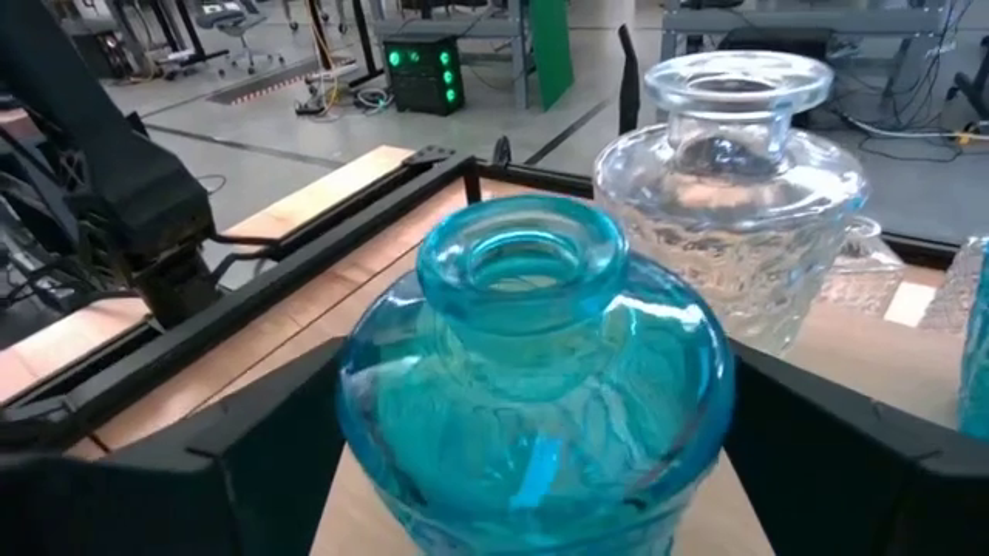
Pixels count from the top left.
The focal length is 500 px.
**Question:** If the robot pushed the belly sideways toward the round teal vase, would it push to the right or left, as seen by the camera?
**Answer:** right

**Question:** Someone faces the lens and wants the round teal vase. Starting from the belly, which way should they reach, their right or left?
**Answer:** left

